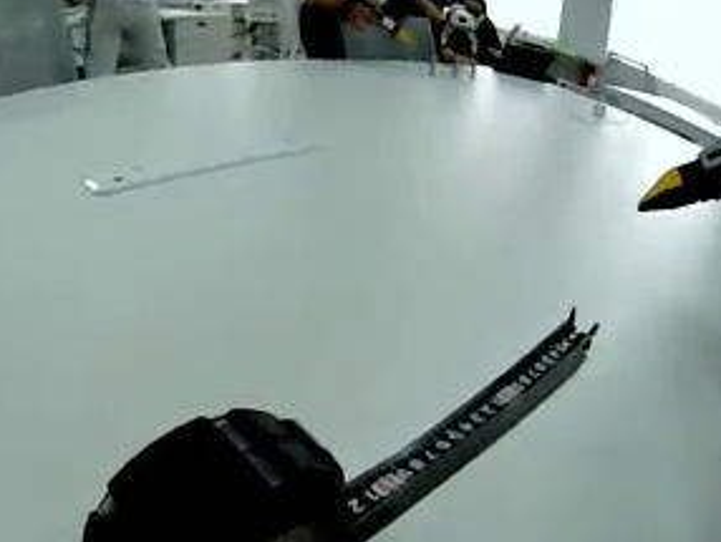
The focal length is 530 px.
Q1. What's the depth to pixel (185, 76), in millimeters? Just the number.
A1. 1041

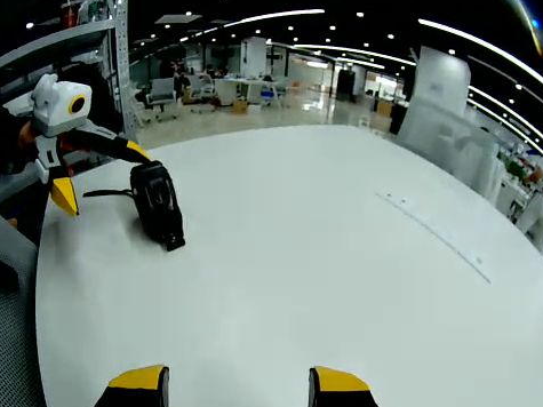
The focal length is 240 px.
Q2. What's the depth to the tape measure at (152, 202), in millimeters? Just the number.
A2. 261

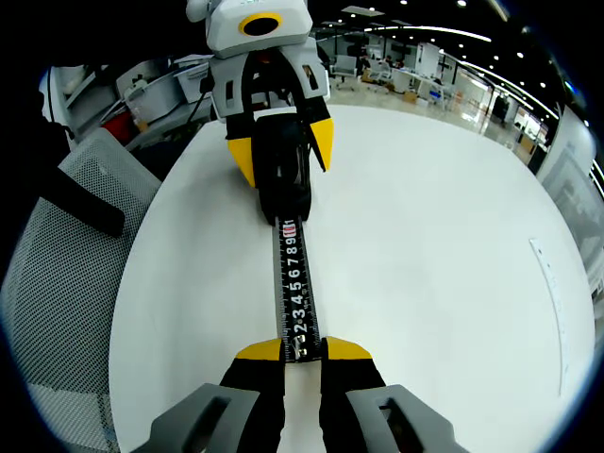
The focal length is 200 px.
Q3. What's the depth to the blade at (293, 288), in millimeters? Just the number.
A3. 137

